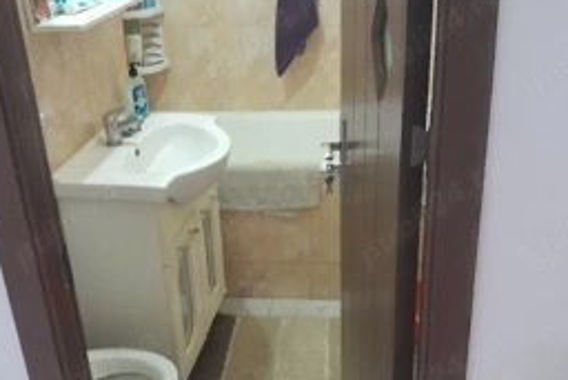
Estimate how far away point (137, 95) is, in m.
2.430
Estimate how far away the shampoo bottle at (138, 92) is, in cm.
245.3
